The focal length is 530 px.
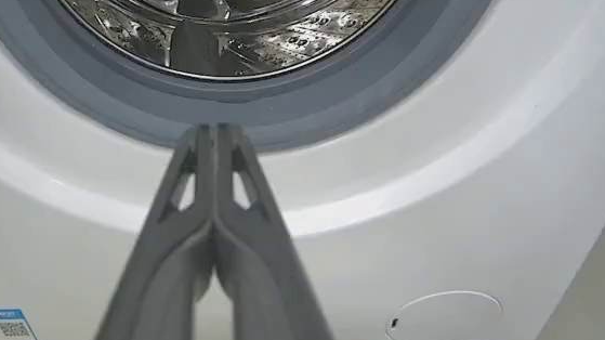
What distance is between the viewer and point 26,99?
35.7 centimetres

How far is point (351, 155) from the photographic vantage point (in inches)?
16.91

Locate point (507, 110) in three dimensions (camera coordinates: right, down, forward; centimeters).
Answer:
(14.6, -4.4, 40.8)

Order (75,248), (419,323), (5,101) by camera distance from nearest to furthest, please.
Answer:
(5,101) < (75,248) < (419,323)

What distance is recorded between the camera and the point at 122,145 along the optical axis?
0.40 meters

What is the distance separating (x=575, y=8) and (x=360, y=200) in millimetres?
208

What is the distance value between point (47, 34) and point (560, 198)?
0.41 metres

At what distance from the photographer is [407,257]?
493 millimetres

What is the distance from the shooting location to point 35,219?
41.1 cm

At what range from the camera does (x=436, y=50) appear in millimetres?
367

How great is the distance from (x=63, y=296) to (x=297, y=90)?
293 mm

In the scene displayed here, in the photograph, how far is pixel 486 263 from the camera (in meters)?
0.51

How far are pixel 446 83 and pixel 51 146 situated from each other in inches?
11.82

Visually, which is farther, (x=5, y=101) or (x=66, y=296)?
(x=66, y=296)

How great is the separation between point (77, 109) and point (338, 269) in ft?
0.88

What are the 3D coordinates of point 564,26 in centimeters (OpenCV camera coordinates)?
(17.2, -9.6, 36.9)

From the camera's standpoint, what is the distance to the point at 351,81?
404 mm

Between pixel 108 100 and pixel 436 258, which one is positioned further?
pixel 436 258

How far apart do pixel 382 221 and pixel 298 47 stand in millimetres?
164

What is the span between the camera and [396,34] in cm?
39.7

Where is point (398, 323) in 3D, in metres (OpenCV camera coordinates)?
(0.092, 0.154, 0.574)

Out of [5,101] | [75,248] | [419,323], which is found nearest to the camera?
[5,101]

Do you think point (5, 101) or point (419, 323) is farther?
point (419, 323)
